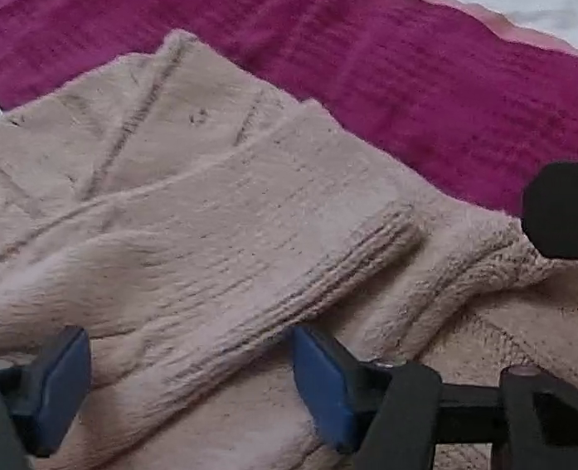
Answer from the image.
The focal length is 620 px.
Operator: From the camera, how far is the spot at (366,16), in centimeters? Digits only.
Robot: 27
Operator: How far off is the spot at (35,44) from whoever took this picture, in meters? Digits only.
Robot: 0.31
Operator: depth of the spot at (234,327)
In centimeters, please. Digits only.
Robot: 17
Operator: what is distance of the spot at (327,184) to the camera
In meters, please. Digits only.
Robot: 0.20
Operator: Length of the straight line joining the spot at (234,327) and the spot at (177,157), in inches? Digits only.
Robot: 3
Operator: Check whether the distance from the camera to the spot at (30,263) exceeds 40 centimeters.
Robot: No.
